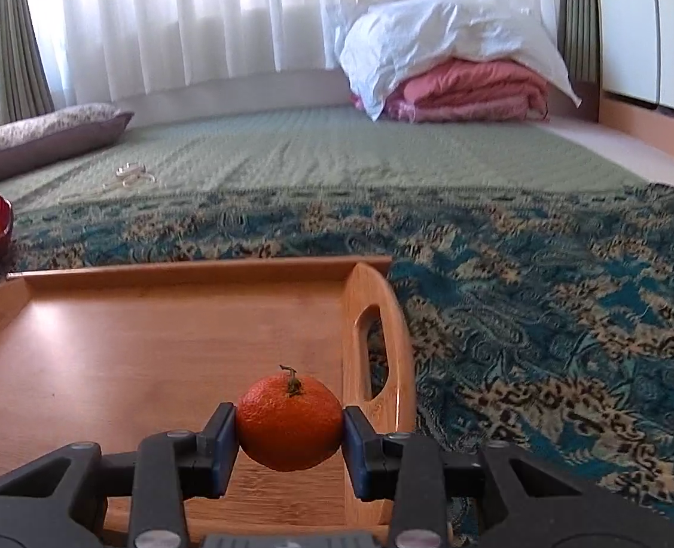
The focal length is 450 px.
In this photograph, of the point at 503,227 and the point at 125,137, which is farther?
the point at 125,137

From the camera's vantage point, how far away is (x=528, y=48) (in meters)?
1.179

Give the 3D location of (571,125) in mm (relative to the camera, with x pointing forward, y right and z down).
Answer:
(1269, 778, -493)

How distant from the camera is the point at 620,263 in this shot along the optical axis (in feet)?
1.313

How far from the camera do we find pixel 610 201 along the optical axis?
0.591 metres

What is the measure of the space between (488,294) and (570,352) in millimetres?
85

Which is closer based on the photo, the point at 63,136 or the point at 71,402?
the point at 71,402

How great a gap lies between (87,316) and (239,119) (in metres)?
1.268

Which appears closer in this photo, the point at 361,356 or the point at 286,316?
the point at 361,356

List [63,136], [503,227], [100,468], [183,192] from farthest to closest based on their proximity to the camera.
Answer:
[63,136]
[183,192]
[503,227]
[100,468]

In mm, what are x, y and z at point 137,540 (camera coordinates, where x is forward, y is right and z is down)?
(52, -28, 39)

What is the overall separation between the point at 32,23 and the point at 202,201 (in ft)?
4.930

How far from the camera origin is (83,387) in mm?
254

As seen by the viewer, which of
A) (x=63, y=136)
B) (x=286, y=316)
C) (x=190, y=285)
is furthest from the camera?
(x=63, y=136)

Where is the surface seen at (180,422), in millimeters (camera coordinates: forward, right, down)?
(231, -88, 84)

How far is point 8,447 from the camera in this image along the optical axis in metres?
0.201

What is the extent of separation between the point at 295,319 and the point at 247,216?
0.246 metres

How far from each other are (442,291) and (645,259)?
0.271m

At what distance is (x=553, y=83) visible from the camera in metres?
1.217

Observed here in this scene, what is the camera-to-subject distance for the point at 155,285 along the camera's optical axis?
14.59 inches

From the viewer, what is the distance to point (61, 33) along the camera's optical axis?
1369 millimetres

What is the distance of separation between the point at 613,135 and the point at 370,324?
1.349 meters

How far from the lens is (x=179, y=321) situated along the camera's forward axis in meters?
0.323
